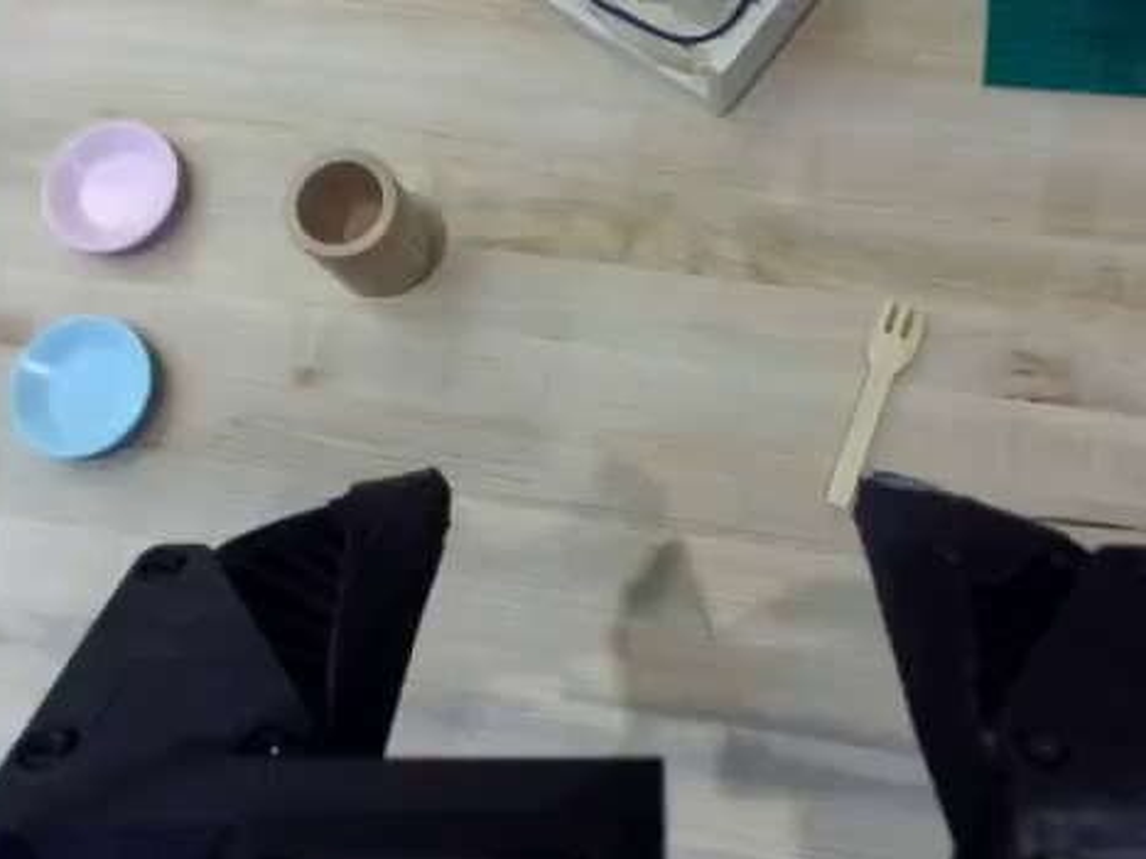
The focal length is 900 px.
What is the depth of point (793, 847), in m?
0.42
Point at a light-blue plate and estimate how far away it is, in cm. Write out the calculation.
Pixel: (82, 386)
Opposite edges: (11, 387), (160, 387)
Size in the image = 160 - 11 = 149 px
Real size ≈ 8.4 cm
Distance from the camera = focal length × real size / size in the image = 900 × 8.4 / 149 = 50.7 cm
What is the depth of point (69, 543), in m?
0.48
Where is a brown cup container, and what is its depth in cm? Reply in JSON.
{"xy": [357, 217], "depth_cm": 47.4}
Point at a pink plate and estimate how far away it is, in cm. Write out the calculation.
Pixel: (109, 187)
Opposite edges: (42, 187), (185, 187)
Size in the image = 185 - 42 = 143 px
Real size ≈ 8.5 cm
Distance from the camera = focal length × real size / size in the image = 900 × 8.5 / 143 = 53.5 cm
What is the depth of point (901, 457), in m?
0.45
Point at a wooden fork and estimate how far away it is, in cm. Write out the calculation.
Pixel: (867, 396)
Opposite edges: (838, 507), (907, 303)
Size in the image = √((907 - 838)² + (507 - 303)²) = 215 px
Real size ≈ 11.4 cm
Distance from the camera = focal length × real size / size in the image = 900 × 11.4 / 215 = 47.7 cm
